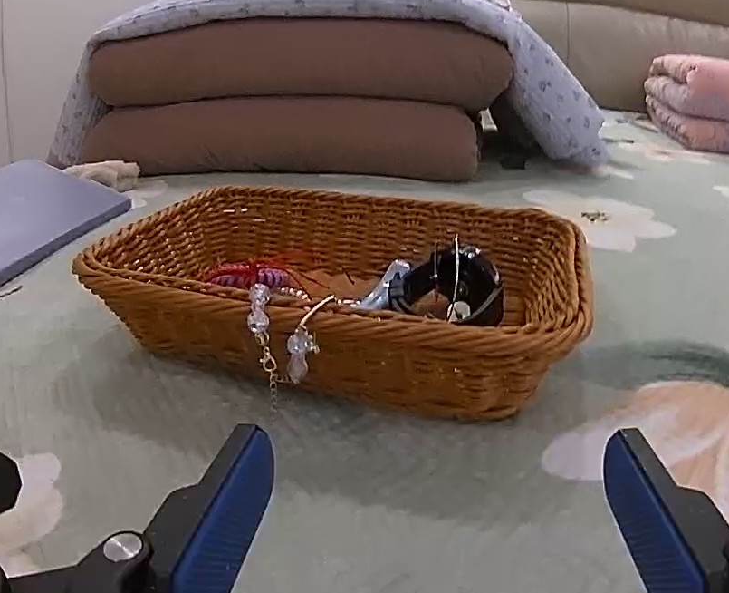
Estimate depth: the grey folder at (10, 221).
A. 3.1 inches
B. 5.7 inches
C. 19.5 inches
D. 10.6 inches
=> C. 19.5 inches
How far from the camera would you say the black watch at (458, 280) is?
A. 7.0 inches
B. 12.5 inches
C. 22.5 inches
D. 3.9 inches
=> B. 12.5 inches
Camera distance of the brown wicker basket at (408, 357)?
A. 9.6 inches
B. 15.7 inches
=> A. 9.6 inches
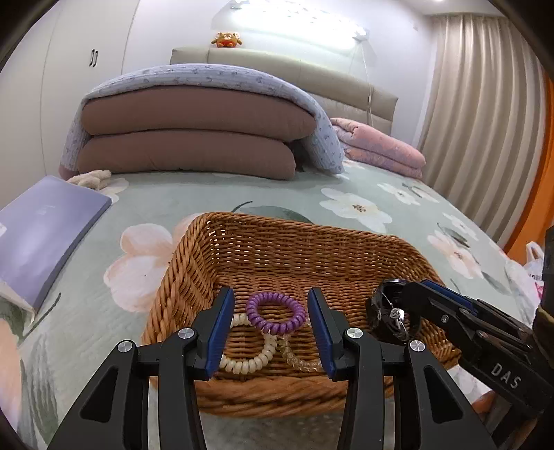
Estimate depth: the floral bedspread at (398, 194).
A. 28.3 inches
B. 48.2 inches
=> A. 28.3 inches
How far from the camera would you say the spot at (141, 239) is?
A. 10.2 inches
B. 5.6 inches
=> A. 10.2 inches
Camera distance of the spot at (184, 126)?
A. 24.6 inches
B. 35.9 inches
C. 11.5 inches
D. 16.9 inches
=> D. 16.9 inches
